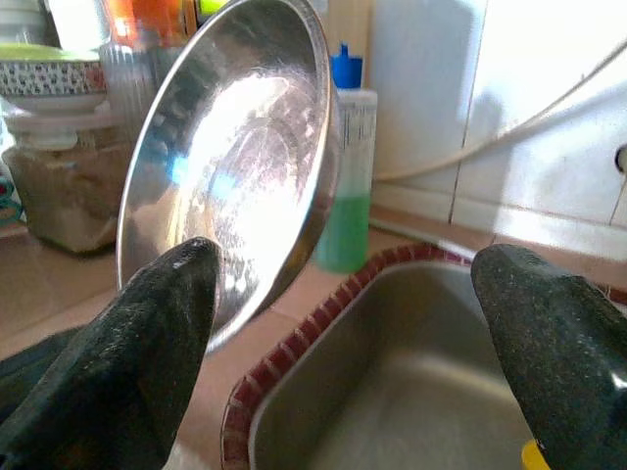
Operator: I'm trying to tell which is farther from the camera, the spot at pixel (229, 250) or the spot at pixel (561, 328).
Robot: the spot at pixel (229, 250)
Operator: Work out how far the spot at pixel (222, 200) is from the camera's viewpoint. In millimetres, please.
Robot: 220 millimeters
Operator: What is the Euclidean distance between the spot at pixel (229, 250) and the spot at pixel (85, 172)? In millimetres, please.
Robot: 259 millimeters
Operator: Quick one: depth of the spot at pixel (515, 38)? In millimetres, please.
Robot: 397 millimeters
Operator: is the spot at pixel (614, 122) nearer to camera compared to the spot at pixel (409, 20)
(Y/N)
Robot: Y
